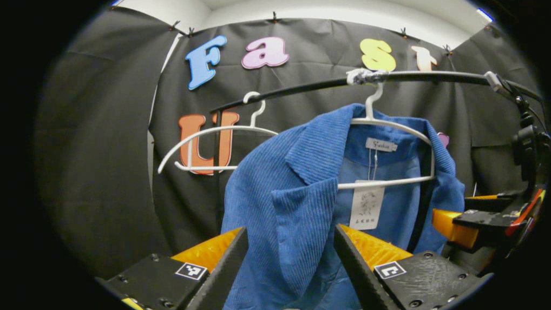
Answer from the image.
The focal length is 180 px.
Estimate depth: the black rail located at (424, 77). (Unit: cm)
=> 13.7
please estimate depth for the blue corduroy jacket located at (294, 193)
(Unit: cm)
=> 17.3
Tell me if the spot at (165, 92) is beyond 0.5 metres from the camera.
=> yes
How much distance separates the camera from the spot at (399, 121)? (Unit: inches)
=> 8.2
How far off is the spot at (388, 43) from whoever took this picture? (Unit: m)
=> 0.540
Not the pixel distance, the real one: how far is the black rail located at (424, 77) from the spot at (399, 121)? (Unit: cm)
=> 9.0
